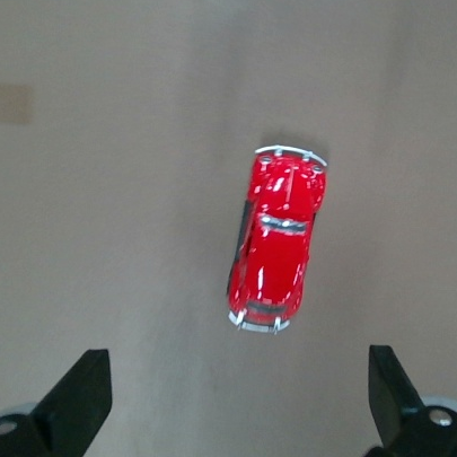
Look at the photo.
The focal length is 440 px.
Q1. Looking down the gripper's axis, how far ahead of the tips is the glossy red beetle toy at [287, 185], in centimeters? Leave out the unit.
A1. 8.8

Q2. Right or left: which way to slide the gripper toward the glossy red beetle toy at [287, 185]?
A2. right

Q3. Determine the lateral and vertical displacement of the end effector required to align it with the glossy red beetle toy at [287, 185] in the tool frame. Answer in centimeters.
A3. right by 2.0, up by 5.8

